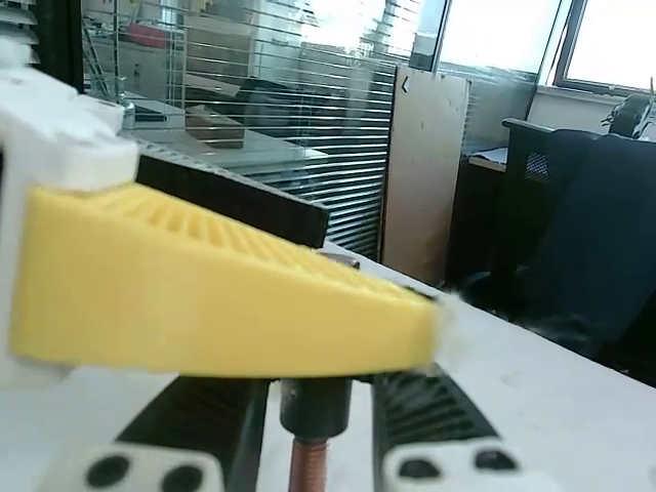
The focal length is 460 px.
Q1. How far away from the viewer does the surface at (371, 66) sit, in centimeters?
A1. Approx. 106.5 centimeters.

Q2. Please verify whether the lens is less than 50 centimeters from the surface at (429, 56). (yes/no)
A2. No.

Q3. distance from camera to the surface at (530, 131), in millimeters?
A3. Approx. 560 millimeters.

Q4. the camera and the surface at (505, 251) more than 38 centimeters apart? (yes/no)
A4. Yes.

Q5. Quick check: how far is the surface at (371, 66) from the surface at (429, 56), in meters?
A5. Approx. 0.242 meters.

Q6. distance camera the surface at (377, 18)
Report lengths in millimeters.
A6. Approx. 1029 millimeters.

